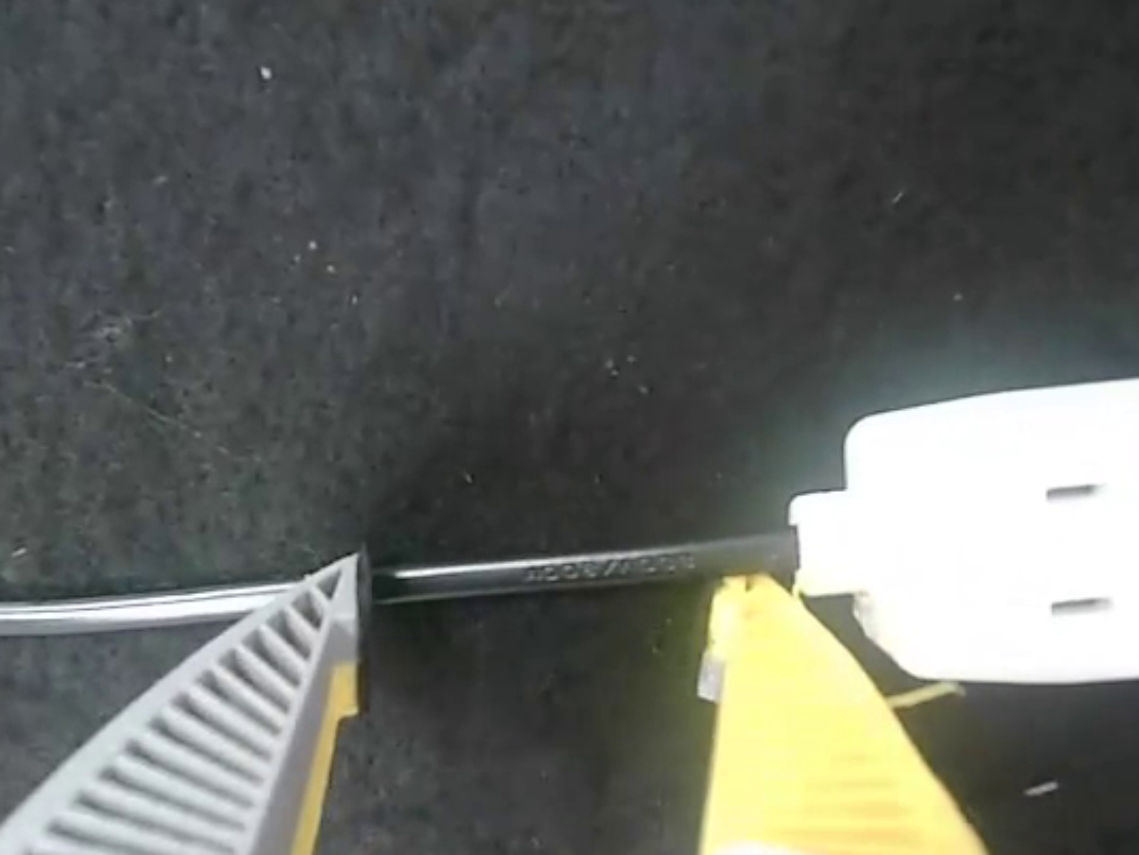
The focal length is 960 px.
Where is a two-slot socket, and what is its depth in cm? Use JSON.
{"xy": [999, 530], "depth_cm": 9.8}
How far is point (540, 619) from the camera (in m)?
0.12
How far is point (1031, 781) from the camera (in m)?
0.12
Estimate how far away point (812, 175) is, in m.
0.11
